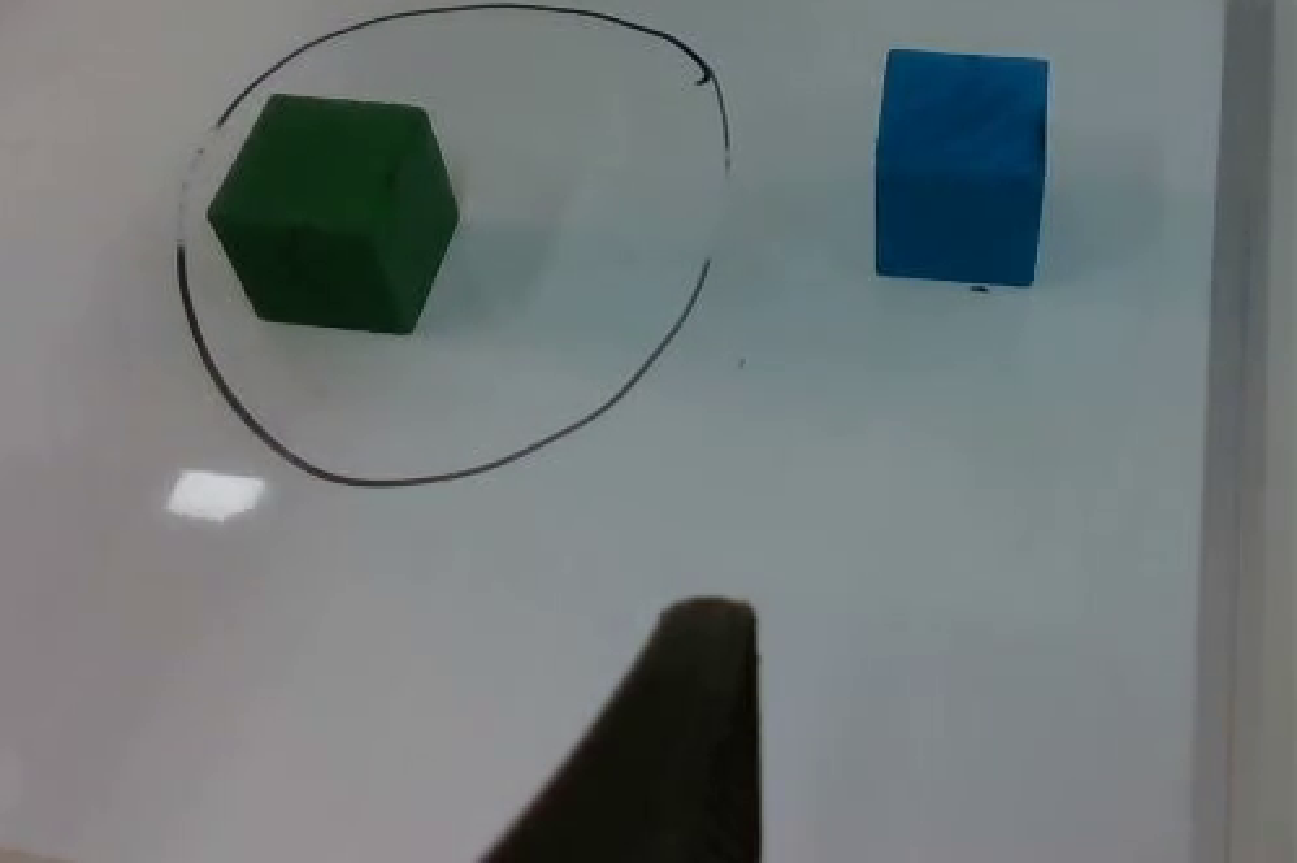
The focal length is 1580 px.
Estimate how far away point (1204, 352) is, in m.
0.46
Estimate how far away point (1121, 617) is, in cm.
40.6
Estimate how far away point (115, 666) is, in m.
0.41
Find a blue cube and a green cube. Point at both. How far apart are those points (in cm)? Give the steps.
Blue cube: at (960, 165), depth ≈ 44.4 cm
Green cube: at (333, 211), depth ≈ 44.2 cm
Offset across the image ≈ 17.5 cm
Depth offset = 44.4 - 44.2 = 0.2 cm
Straight-line distance = √(offset across the image² + depth offset²) = √(17.5² + 0.2²) = 17.5 cm
